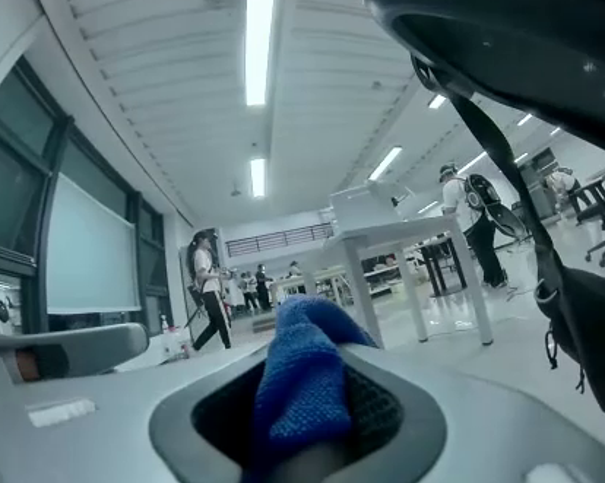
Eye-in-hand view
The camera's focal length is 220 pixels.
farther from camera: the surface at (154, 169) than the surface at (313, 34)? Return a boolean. True
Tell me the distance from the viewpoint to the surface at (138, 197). 2.87 m.
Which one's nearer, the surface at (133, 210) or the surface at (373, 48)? The surface at (373, 48).
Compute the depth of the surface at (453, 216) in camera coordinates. 1.04 m.
